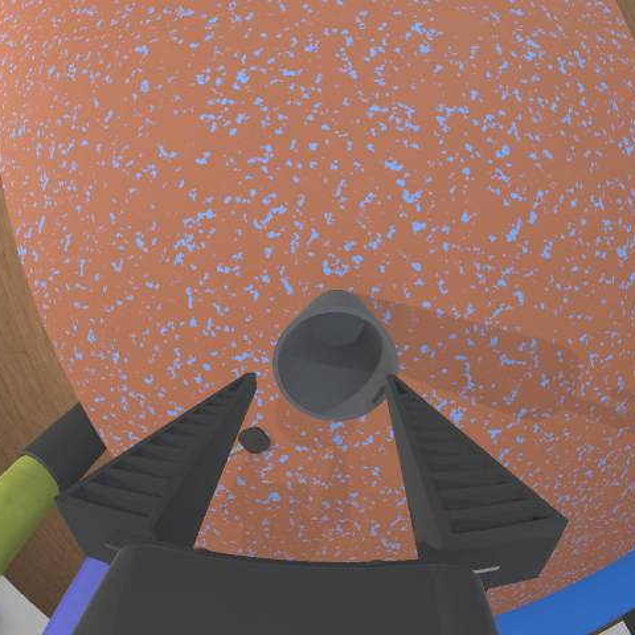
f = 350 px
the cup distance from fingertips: 0.098 m.
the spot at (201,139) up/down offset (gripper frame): 0.149 m up.
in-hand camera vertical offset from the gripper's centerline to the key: 0.119 m down.
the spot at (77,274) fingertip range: 0.273 m.
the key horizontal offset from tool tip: 0.075 m left.
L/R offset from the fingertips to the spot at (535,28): 0.184 m right.
